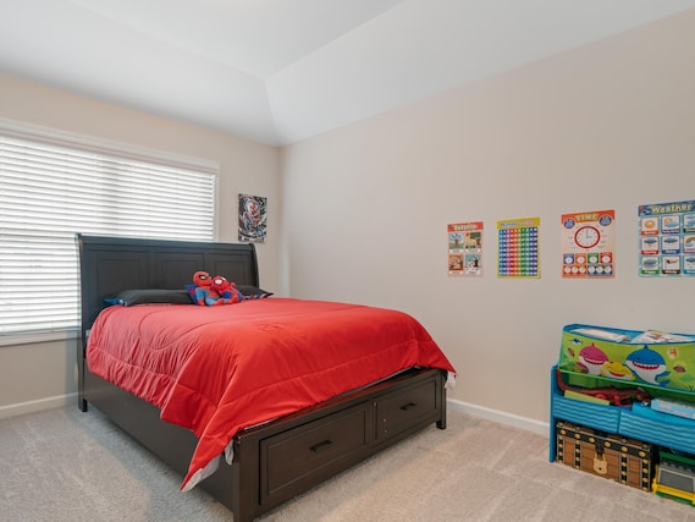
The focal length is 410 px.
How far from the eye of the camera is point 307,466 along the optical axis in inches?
75.0

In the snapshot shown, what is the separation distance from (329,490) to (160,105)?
3320 mm

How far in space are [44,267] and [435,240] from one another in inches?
119

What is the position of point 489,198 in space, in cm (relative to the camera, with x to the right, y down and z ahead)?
(101, -45, 300)

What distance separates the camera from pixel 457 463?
232 cm

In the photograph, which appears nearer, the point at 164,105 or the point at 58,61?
the point at 58,61

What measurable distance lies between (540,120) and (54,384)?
402 cm

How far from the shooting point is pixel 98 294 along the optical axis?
314 centimetres

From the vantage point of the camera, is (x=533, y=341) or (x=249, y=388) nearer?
(x=249, y=388)

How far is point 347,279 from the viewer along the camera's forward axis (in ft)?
13.0

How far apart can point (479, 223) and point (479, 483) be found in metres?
1.71

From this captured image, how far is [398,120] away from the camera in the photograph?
353 centimetres

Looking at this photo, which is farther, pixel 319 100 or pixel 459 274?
pixel 319 100

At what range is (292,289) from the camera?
14.9ft

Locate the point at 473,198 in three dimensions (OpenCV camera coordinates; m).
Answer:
(0.92, -0.46, 3.08)

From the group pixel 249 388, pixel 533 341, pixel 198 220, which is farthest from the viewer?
pixel 198 220

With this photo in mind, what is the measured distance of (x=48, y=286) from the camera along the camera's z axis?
3.14 m

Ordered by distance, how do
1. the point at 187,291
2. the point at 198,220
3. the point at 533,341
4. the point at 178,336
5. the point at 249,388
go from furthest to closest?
the point at 198,220 > the point at 187,291 > the point at 533,341 > the point at 178,336 > the point at 249,388

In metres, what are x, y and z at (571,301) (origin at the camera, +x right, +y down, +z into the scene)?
(1.40, 0.25, 2.63)

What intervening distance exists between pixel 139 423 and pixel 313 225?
8.29ft

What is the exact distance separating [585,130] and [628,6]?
66 cm

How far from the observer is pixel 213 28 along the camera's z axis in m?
2.88

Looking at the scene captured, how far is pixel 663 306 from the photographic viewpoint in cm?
232
